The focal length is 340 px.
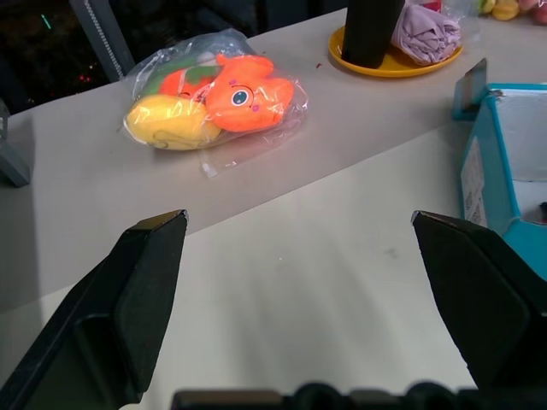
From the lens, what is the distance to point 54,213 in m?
0.330

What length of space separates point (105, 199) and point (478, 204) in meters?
0.326

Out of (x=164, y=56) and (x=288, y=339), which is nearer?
(x=288, y=339)

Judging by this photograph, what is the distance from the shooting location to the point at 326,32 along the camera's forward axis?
0.510m

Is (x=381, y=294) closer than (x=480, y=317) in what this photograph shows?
No

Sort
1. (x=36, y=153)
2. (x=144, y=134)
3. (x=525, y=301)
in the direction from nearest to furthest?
(x=525, y=301) < (x=144, y=134) < (x=36, y=153)

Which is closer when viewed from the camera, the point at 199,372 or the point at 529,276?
the point at 529,276

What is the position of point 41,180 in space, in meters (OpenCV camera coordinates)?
(-0.252, -0.027, 0.365)

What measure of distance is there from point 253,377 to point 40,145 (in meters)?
0.383

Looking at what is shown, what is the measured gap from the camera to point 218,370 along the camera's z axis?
21.5 cm

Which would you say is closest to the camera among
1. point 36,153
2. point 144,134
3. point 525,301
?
point 525,301

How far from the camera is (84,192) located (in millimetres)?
345

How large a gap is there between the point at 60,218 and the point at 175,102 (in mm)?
158

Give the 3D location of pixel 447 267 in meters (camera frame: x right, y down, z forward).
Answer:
(0.044, 0.016, 0.085)

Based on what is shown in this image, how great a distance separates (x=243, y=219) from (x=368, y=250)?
0.108 metres

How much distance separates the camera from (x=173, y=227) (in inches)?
3.65

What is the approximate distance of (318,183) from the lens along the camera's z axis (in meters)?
0.313

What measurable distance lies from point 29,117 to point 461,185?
1.747 feet

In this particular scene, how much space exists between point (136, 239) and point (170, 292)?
2.0 centimetres

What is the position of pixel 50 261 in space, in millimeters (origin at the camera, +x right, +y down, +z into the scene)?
(-191, 48, 289)

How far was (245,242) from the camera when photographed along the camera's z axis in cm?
28.0

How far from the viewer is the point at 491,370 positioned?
67 millimetres

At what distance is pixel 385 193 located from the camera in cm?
29.6
